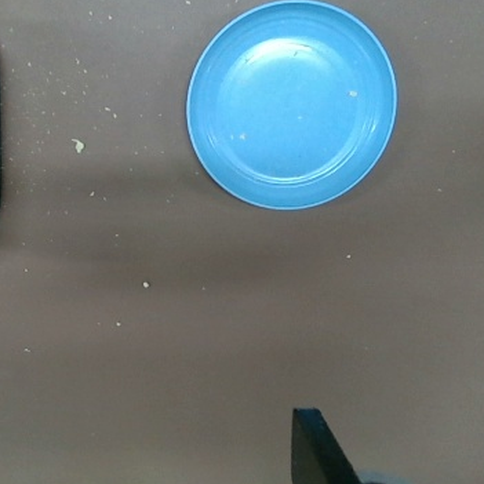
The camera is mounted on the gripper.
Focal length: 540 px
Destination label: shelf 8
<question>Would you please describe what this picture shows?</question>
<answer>A round blue plate sits on a greyish-brown surface scattered with small pale specks, with a dark pointed part at the bottom edge and a dark object just visible at the left edge.</answer>
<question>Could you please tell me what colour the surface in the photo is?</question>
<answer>The surface is greyish brown.</answer>
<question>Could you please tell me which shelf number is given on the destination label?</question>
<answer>The destination label gives shelf 8.</answer>
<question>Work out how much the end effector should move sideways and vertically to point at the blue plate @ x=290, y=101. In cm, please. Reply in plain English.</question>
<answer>Aligning the claw with the blue plate @ x=290, y=101 in the tool frame takes 12.7 cm to the right and 14.5 cm up.</answer>
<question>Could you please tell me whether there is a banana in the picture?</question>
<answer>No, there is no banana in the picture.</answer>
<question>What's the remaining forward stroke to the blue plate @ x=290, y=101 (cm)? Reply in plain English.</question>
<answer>Measured along the approach axis, the fingertips are short of the blue plate @ x=290, y=101 by 37.3 cm.</answer>
